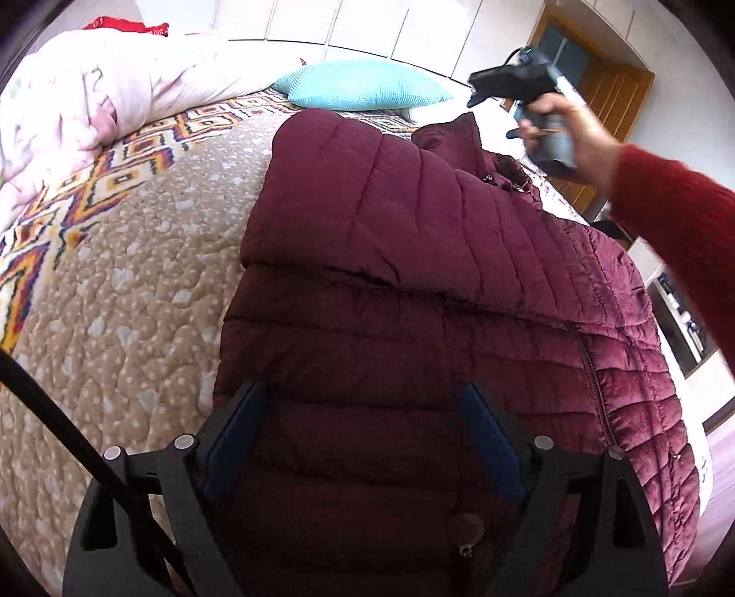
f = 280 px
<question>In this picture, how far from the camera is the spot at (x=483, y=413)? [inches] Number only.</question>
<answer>3.6</answer>
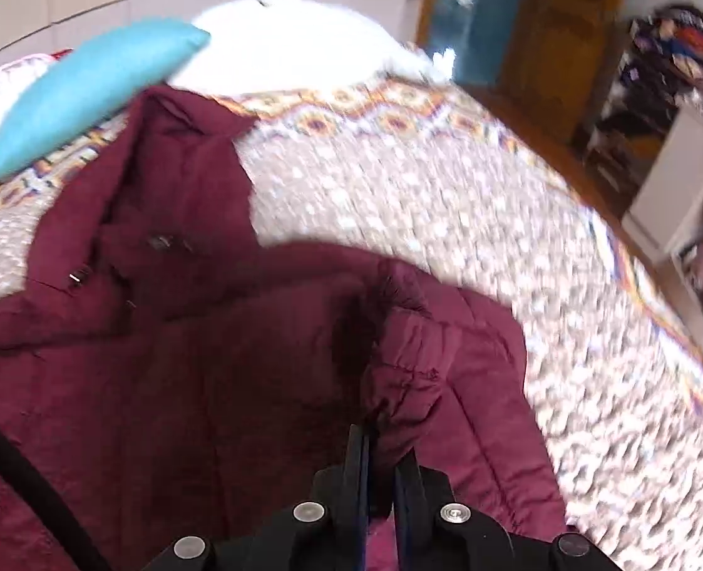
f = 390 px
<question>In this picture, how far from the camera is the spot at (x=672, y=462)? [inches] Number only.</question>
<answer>6.9</answer>
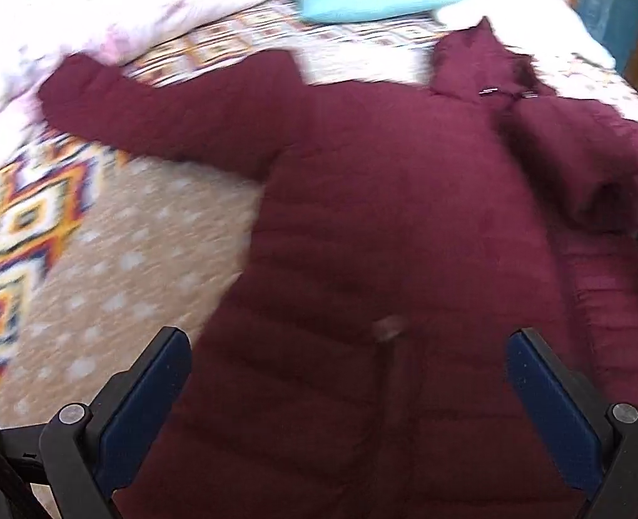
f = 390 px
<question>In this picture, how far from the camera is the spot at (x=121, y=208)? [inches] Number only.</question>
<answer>12.9</answer>
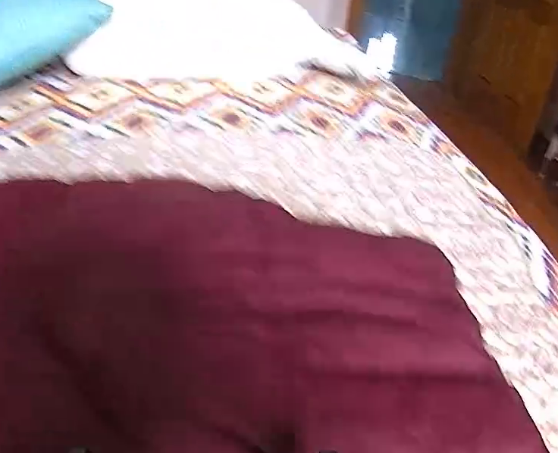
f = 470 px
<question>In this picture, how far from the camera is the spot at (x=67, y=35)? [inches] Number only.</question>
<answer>23.7</answer>
